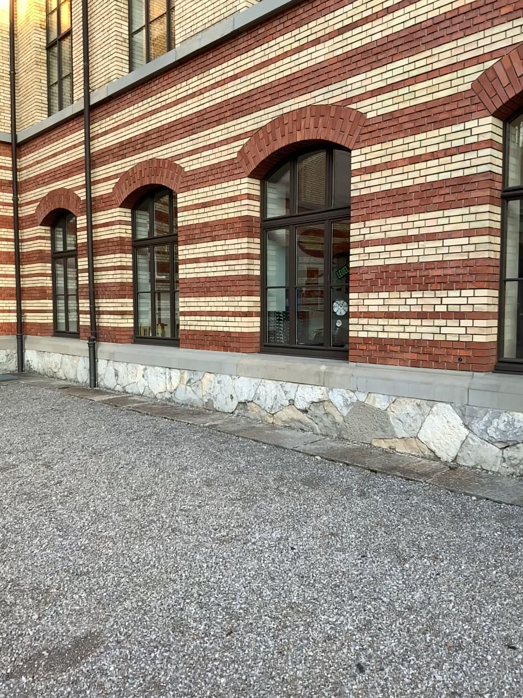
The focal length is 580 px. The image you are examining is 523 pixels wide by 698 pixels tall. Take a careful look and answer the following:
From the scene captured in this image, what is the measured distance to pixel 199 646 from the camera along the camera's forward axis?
8.74 feet

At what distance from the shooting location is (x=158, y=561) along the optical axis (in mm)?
3525

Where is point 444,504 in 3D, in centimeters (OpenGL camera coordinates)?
(142, -126, -447)

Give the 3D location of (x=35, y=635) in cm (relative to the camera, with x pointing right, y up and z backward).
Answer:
(-107, -140, -275)

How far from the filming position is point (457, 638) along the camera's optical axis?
272 cm

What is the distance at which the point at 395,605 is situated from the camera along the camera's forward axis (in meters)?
3.00

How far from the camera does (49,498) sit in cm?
451

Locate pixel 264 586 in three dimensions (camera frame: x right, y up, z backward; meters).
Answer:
(0.02, -1.36, -3.21)

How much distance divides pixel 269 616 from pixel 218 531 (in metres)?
1.13

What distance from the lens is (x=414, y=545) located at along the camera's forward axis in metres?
3.73

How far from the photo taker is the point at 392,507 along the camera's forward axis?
4.43 meters

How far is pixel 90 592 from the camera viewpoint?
3164mm

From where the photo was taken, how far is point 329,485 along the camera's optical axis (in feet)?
16.2

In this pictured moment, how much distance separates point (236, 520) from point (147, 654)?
1.61 meters
